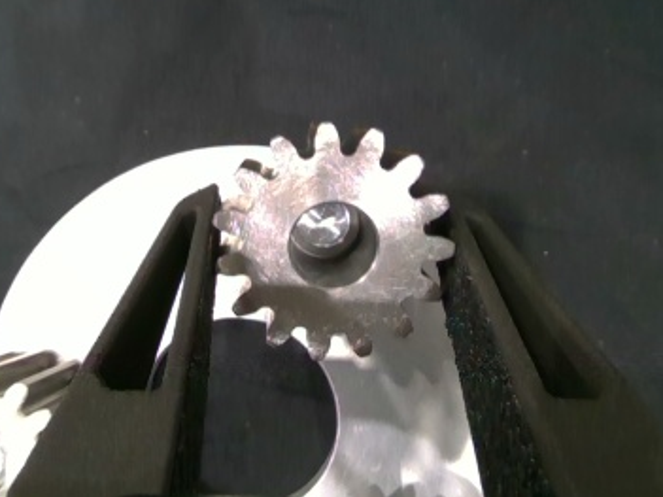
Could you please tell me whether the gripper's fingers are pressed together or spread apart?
The gripper's fingers are spread apart, with a toothed metal part between them.

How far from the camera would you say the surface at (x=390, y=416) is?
Approx. 0.155 m

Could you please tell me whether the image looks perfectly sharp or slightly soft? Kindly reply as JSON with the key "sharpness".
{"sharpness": "slightly soft"}

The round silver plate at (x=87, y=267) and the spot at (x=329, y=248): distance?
Approx. 0.088 m

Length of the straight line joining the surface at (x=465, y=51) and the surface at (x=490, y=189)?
Approx. 0.037 m

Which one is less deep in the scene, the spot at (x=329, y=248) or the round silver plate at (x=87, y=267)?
The spot at (x=329, y=248)

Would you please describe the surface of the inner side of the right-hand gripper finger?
It is dark and looks rough and speckled.

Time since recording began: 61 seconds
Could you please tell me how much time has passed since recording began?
61 seconds have passed since recording began.

